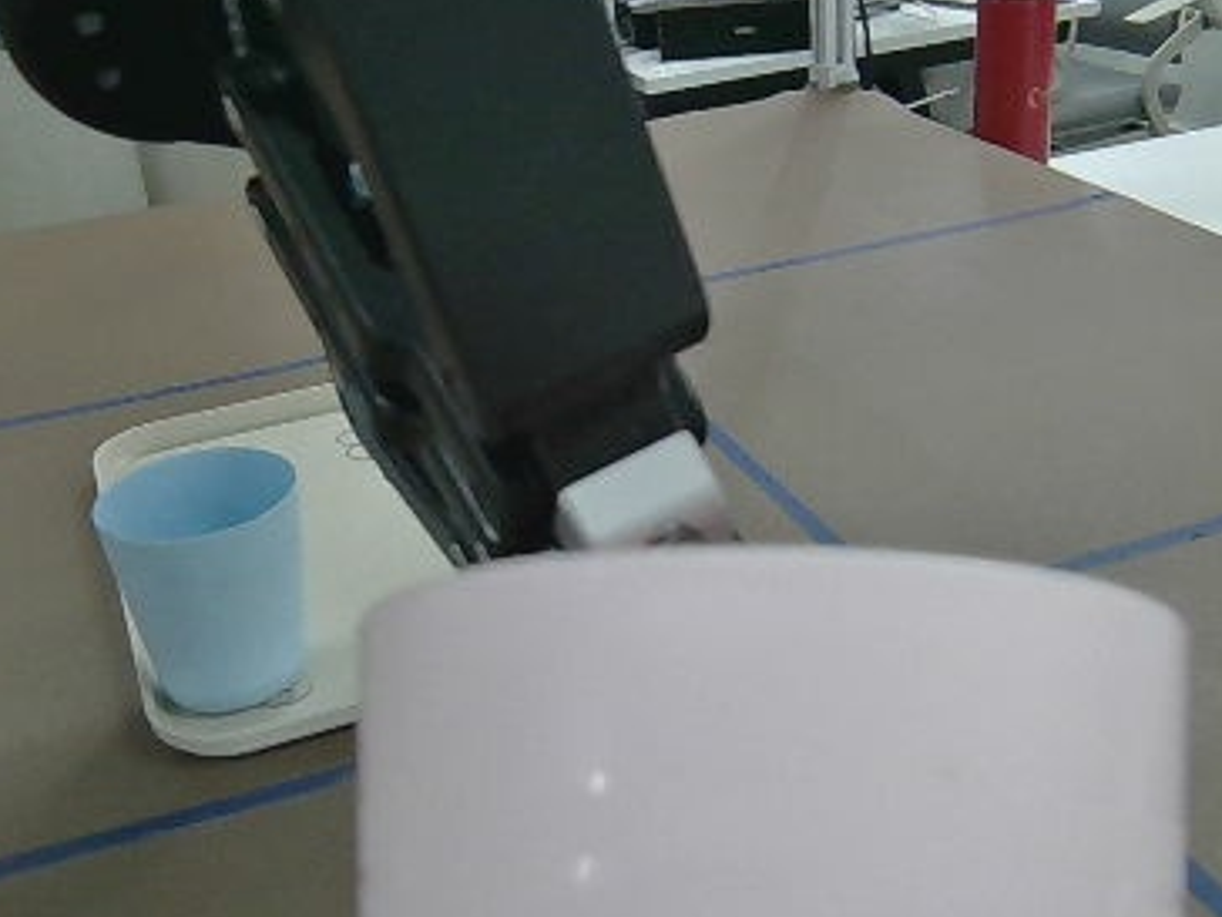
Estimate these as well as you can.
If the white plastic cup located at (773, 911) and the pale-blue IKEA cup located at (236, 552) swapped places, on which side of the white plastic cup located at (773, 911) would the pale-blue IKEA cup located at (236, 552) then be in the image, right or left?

right

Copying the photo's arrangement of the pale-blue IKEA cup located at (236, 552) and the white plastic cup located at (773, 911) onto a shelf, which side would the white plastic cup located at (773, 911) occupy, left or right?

right

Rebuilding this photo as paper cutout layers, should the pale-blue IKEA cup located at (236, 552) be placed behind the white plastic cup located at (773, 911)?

yes

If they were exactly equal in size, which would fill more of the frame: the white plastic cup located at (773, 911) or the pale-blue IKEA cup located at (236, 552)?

the white plastic cup

